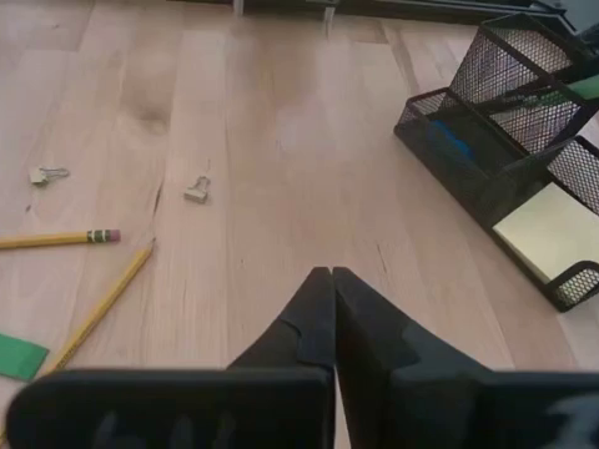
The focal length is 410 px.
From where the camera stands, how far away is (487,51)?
0.343 metres

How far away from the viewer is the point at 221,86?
0.385 meters

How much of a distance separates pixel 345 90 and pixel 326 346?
0.379 metres

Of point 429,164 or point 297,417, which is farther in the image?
point 429,164

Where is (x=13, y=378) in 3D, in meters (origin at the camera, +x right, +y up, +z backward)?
(-0.159, -0.086, -0.221)

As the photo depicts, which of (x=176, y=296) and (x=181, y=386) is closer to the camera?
(x=181, y=386)

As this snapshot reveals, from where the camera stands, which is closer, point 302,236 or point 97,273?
point 97,273

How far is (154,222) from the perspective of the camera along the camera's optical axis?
0.291 metres

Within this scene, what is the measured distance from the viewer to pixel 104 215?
289mm

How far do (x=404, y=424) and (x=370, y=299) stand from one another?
0.101 ft

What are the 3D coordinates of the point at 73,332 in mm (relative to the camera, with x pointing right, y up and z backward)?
(-136, -65, -241)

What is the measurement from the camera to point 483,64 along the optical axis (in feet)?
1.153

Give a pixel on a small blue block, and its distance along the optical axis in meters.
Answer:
[453,139], 0.363 meters

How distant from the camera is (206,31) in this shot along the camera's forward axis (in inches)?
17.00

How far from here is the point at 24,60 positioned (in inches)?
14.45

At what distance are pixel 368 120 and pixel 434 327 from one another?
0.673 ft

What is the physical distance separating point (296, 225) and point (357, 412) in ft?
0.760

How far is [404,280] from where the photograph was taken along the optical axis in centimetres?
29.5
